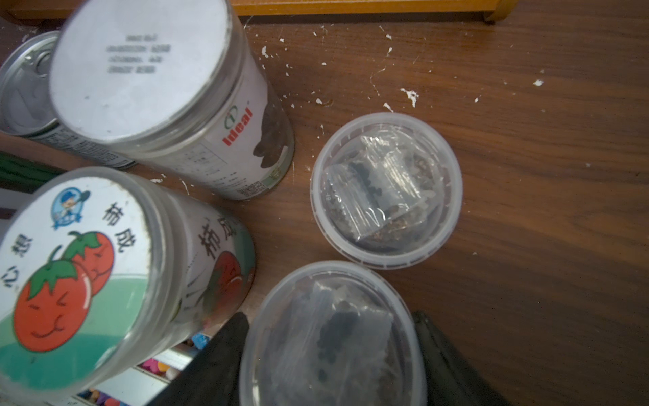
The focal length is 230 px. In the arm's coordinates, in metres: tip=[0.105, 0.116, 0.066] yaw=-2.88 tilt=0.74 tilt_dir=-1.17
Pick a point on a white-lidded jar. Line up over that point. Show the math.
White-lidded jar: pixel (129, 264)
Spot straight below the gripper: (338, 303)
Gap right in the picture: about -0.075 m
Gap up in the picture: about 0.022 m
Picture right, in the arm's axes = (cos(yaw), sin(yaw)) = (cos(-2.88), sin(-2.88)) = (-0.966, -0.259)
Picture up, in the arm's axes = (-sin(yaw), cos(yaw)) = (0.259, -0.966)
Move = gap right * picture right + gap up * picture up = -0.075 * (-0.966, -0.259) + 0.022 * (0.259, -0.966) = (0.078, -0.002) m
Goal = tip + move = (0.105, 0.116) + (0.078, -0.002) = (0.183, 0.114) m
Distance to move = sqrt(0.078^2 + (-0.002)^2) = 0.078 m
Lined up before moving (within 0.02 m)? 0.078 >= 0.02, so no
